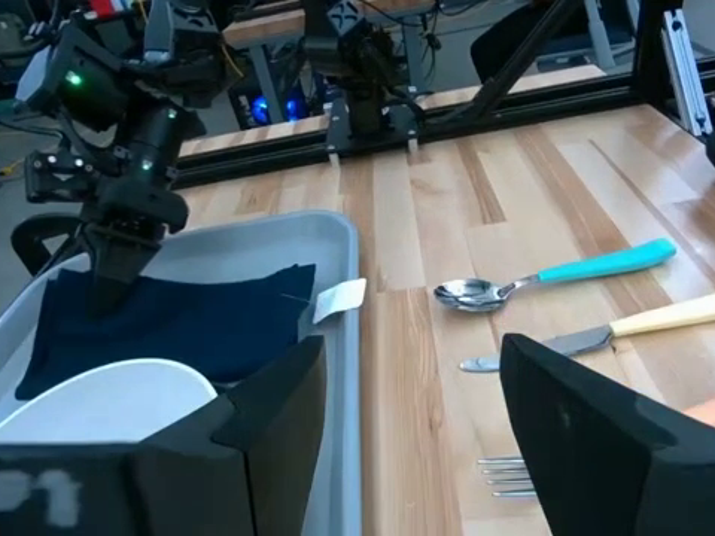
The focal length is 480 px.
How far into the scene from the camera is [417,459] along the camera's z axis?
290mm

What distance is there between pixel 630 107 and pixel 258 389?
2.231 ft

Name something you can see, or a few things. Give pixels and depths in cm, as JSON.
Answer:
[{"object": "napkin", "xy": [178, 328], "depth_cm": 43.0}]

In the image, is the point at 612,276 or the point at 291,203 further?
the point at 291,203

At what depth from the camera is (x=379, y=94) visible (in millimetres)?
616

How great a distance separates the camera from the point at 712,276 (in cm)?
35.4

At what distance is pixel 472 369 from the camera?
0.333m

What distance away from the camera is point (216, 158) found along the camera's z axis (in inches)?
28.26

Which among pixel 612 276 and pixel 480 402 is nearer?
pixel 480 402

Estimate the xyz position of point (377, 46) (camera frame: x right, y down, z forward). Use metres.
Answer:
(0.024, -0.261, 0.569)

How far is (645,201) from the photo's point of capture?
1.460 feet

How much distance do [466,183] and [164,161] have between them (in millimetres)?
315

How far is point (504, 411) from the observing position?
0.994 feet

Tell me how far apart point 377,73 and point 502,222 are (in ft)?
0.835

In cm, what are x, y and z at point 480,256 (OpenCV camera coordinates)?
(11.1, -1.0, 43.3)

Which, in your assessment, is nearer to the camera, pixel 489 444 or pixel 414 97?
pixel 489 444

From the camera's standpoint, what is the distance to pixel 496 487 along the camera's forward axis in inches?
10.48

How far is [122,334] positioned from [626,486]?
437mm
